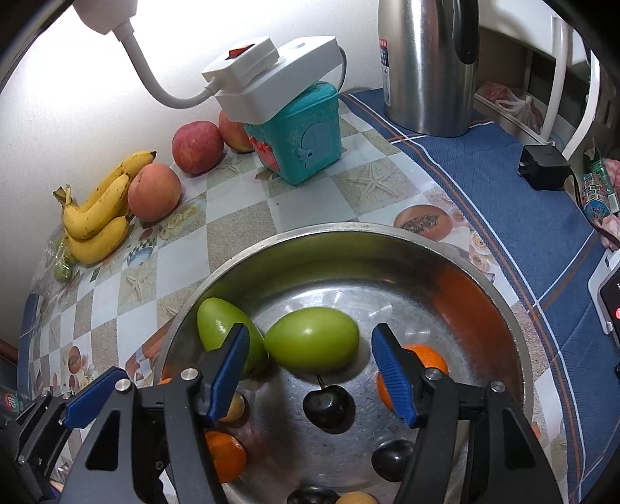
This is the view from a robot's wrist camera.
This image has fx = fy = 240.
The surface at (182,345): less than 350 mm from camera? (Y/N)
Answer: Y.
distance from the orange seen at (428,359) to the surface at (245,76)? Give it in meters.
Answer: 0.199 m.
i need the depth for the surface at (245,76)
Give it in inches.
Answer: 4.5 in.
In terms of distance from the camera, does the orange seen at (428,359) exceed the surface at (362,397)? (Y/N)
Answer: N.
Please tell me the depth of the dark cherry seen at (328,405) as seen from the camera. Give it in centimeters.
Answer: 11.3 cm.
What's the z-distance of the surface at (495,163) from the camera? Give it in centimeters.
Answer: 19.5 cm.
